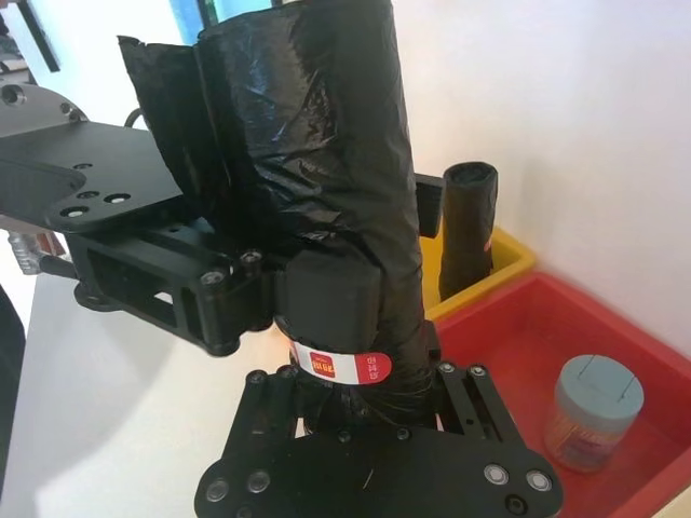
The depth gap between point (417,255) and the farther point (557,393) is 17 cm.
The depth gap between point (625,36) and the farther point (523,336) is 14 cm.
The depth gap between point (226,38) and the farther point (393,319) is 3 cm.
